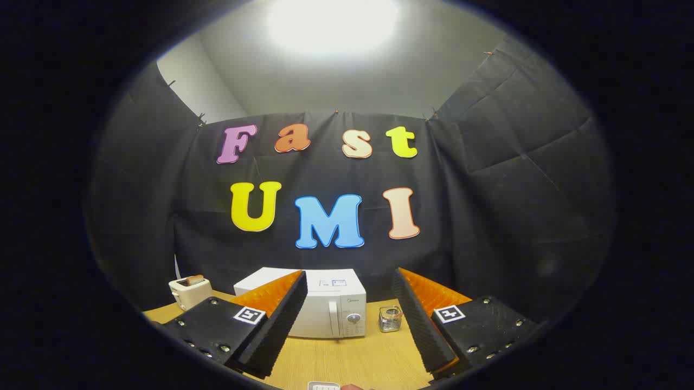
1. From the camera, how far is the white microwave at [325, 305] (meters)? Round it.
0.40
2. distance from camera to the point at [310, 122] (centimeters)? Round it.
101
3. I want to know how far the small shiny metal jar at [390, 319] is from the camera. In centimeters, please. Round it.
45
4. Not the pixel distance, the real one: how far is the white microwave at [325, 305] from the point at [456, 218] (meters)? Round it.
0.71
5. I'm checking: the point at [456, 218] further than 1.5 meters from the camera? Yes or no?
No.
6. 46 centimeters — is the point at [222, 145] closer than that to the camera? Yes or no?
No.
